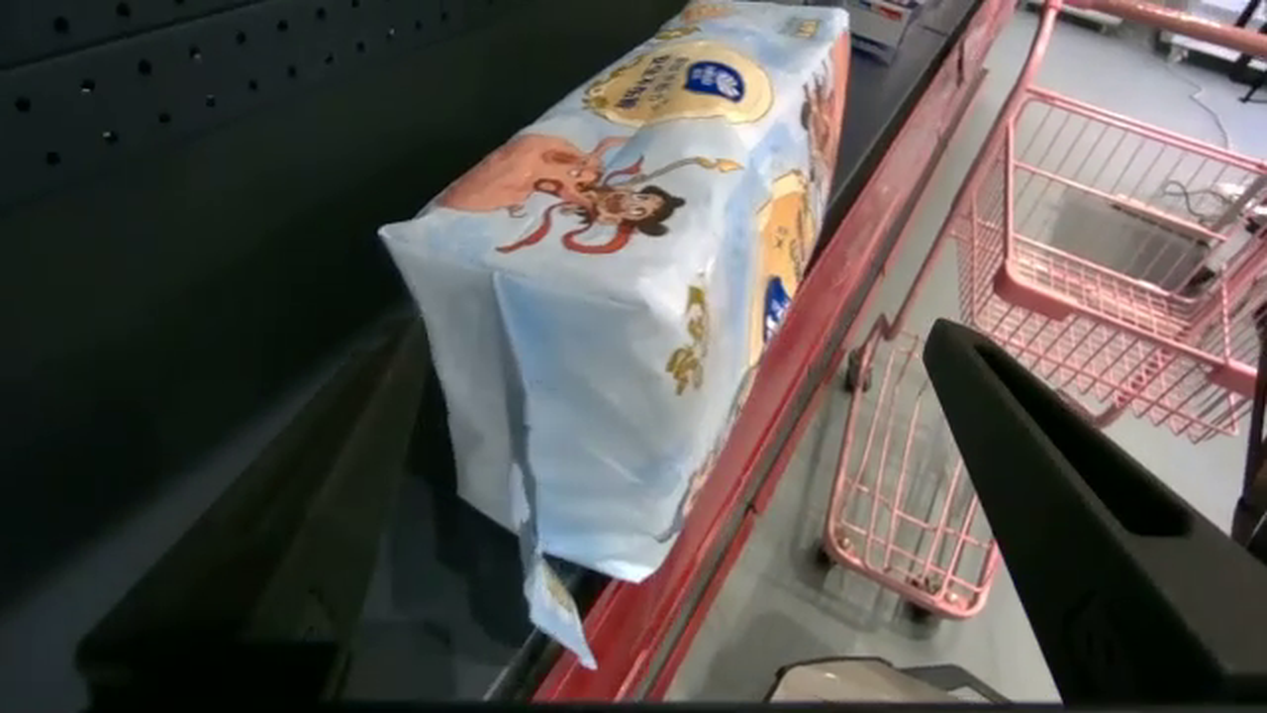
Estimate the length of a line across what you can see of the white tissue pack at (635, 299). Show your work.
Real size ~ 9.6 cm
Edges: (431, 200), (757, 358)
Size in pixels = sqrt((757 - 431)**2 + (358 - 200)**2) = 362 px
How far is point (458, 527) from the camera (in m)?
0.212
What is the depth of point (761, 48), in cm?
21.8
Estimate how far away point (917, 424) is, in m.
1.535
